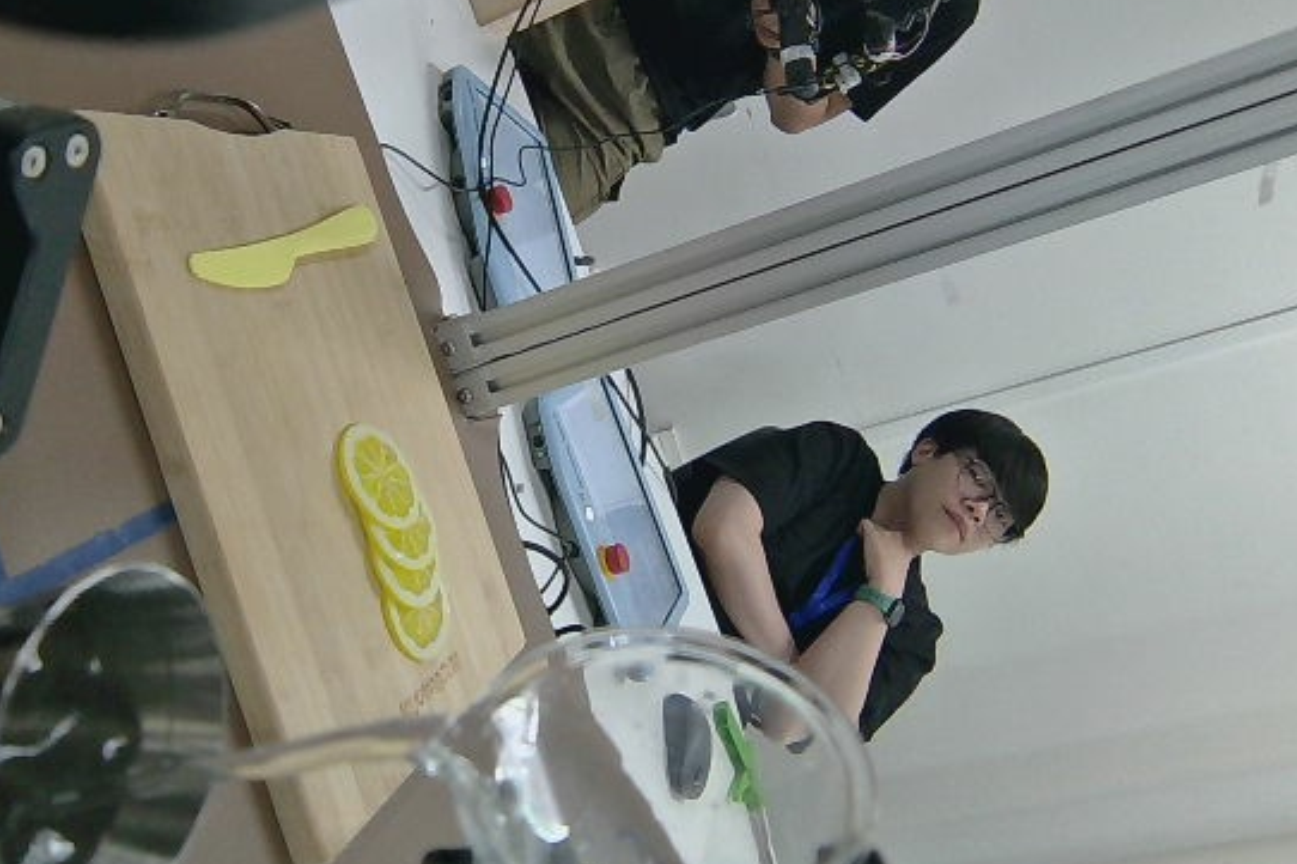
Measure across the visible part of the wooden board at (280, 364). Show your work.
Physical size ≈ 29.7 cm
Opposite edges: (201, 126), (397, 714)
Size in the image = √((397 - 201)² + (714 - 126)²) = 620 px
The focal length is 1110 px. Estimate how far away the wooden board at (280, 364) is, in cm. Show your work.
Depth = focal length · physical size / size in the image = 1110 · 29.7 / 620 = 53.2 cm
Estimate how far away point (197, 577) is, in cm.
45.9
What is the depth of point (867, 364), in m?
2.535
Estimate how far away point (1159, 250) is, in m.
2.322
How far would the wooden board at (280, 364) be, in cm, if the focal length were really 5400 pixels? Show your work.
Depth = focal length · physical size / size in the image = 5400 · 29.7 / 620 = 258.7 cm
